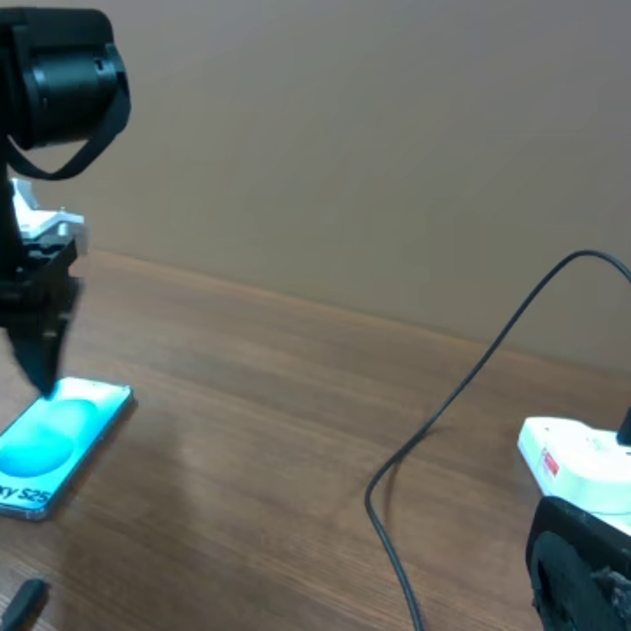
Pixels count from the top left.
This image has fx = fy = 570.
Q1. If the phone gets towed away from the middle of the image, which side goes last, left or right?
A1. Right.

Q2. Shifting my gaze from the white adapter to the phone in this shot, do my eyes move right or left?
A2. Left.

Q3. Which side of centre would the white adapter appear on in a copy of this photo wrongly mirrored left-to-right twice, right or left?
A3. Right.

